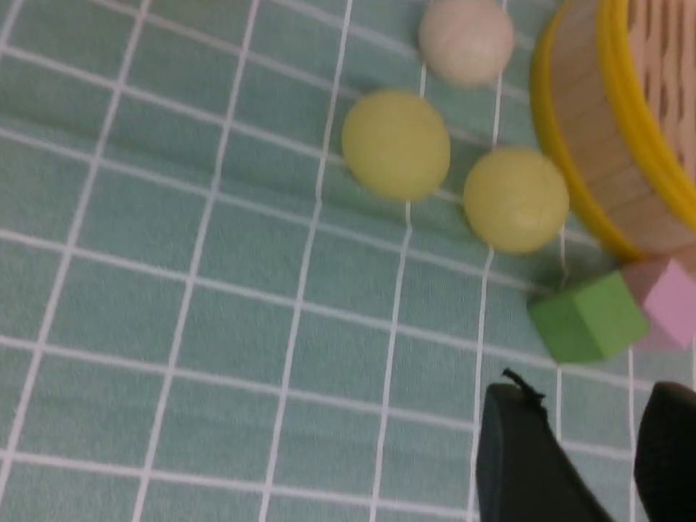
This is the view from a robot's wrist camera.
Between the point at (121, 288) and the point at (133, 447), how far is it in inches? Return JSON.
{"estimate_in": 2.5}
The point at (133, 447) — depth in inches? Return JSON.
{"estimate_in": 9.9}
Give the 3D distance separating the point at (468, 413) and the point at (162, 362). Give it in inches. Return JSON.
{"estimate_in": 5.8}
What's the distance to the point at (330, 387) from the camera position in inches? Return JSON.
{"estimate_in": 11.4}
